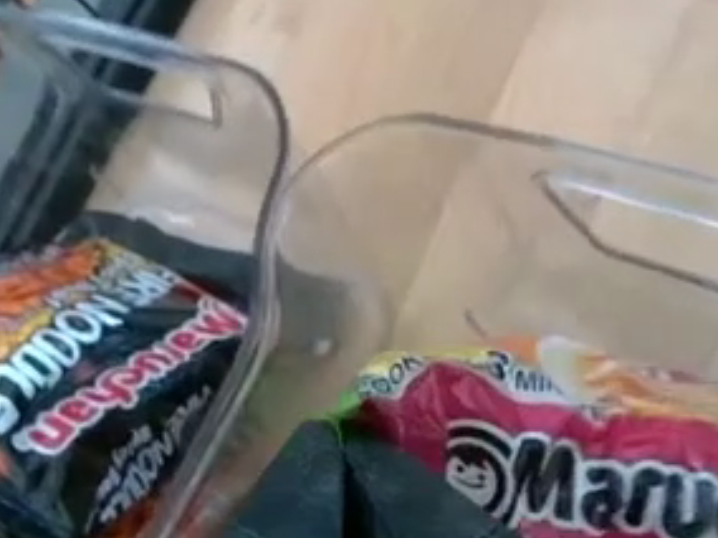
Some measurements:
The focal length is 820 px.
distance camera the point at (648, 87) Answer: 27.4 cm.
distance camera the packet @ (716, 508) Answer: 11.5 cm.
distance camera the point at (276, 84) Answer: 33.2 cm.
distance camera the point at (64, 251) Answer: 29.3 cm.
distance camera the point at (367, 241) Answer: 28.8 cm.
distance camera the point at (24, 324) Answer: 23.7 cm.
